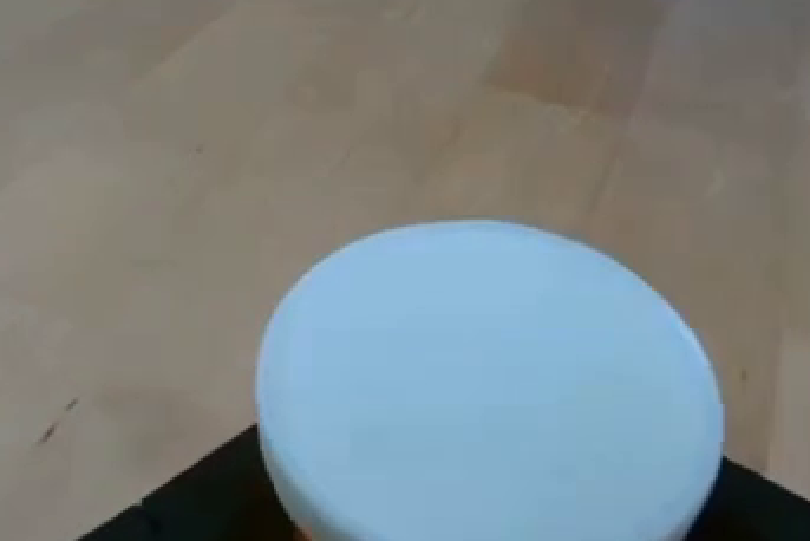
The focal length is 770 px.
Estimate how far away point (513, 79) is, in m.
0.243
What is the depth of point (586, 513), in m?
0.064
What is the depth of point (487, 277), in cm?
8.3
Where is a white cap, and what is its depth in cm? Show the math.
Location: (487, 402)
Opposite edges: (275, 313), (691, 521)
Apparent span = sqrt((691 - 275)^2 + (521 - 313)^2) = 465 px
Physical span ≈ 4.3 cm
Depth = focal length * physical span / apparent span = 770 * 4.3 / 465 = 7.1 cm
